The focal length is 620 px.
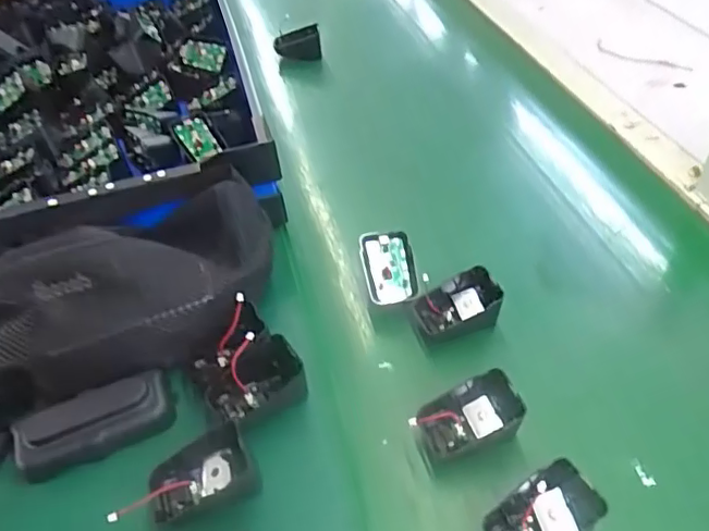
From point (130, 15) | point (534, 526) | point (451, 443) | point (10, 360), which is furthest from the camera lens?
point (130, 15)

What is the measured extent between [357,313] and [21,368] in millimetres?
255

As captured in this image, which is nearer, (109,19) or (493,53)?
(109,19)

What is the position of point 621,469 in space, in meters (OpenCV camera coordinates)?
(0.195, 0.149, 0.444)

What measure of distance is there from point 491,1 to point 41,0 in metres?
0.72

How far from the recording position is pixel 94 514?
42.9cm

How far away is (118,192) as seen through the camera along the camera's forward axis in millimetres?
548

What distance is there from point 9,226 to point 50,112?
28.1 cm

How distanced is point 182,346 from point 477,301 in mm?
239

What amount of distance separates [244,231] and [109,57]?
0.41m

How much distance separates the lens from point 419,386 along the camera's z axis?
47.3cm

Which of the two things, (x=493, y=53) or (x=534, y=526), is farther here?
(x=493, y=53)

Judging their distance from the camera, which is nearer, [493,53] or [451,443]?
[451,443]

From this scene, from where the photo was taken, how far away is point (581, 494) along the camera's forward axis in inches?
14.78

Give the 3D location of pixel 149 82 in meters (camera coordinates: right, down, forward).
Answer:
(-0.244, -0.220, 0.760)

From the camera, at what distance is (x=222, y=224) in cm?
54.0

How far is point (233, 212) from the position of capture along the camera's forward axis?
539 mm

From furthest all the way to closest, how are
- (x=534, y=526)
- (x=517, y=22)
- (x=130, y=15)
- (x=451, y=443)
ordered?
1. (x=517, y=22)
2. (x=130, y=15)
3. (x=451, y=443)
4. (x=534, y=526)

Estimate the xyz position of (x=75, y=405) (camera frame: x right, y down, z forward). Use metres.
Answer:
(-0.196, 0.099, 0.450)

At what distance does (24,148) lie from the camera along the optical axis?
695 mm

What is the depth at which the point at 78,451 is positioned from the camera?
17.22 inches

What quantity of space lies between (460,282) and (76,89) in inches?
21.32

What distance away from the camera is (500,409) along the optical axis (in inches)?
16.83
